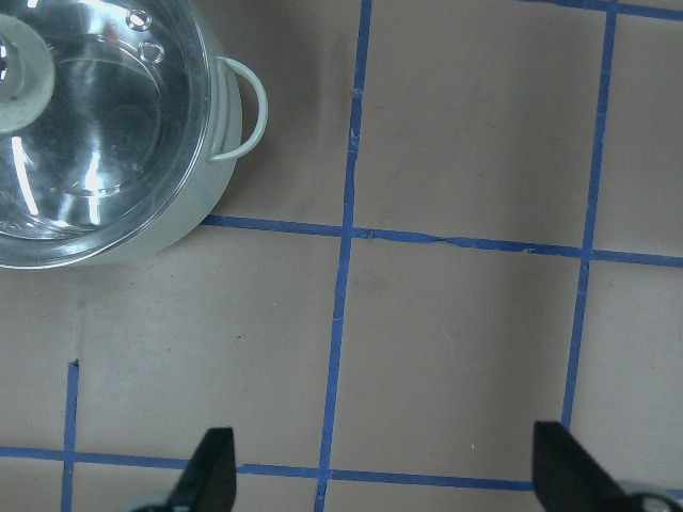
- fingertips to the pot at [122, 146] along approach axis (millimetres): 255
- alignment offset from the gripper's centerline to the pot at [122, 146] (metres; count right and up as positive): -0.194, 0.125
